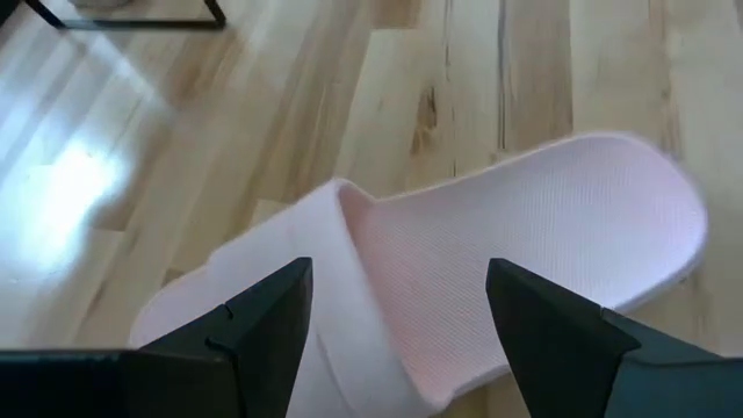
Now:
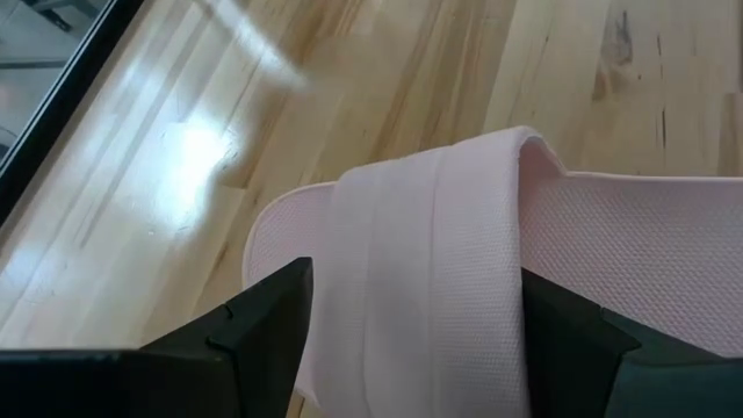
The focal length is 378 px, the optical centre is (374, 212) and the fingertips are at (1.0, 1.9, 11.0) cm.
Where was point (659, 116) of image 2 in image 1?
[452, 167]
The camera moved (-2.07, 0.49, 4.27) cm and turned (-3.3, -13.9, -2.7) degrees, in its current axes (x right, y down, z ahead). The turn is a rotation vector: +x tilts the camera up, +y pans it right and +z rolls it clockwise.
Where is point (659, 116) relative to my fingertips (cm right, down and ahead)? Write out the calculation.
Match in image 1: (452, 167)
Lens distortion: small
With the camera's turn undone = (452, 167) rotated by (3.3, 13.9, 2.7) degrees = (559, 146)
Shift in x = 559 - 659 = -100 px
Pixels from centre = 559 - 374 = 185 px
Depth = (focal length × move right - pixels from centre × move ahead) / shift = (378 × (-2.07) - 185 × 4.27) / (-100) = (-782.46 - 789.95) / (-100) = -1572.41 / (-100) = 15.7 cm
Right of the camera ≈ 12.1 cm
Down from the camera ≈ -4.0 cm
Offset = (right, down, depth) - fingertips = (12.1, -4.0, 15.7) - (1.0, 1.9, 11.0) = (11.1, -5.9, 4.7) cm
Between the fingers? no
